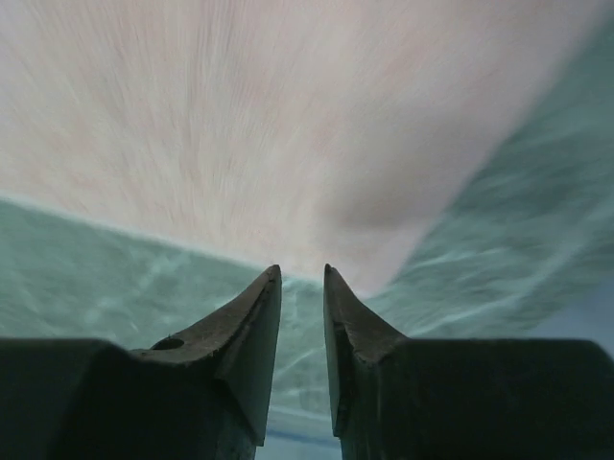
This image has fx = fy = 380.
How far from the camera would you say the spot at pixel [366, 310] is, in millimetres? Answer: 98 mm.
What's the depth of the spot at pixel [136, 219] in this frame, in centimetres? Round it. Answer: 19 cm.
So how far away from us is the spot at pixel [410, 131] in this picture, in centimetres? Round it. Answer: 15 cm.
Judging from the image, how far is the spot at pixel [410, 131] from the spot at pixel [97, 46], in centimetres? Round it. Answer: 12 cm.
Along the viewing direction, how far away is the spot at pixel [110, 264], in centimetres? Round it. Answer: 21 cm.
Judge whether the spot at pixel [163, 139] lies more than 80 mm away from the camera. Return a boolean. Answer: True
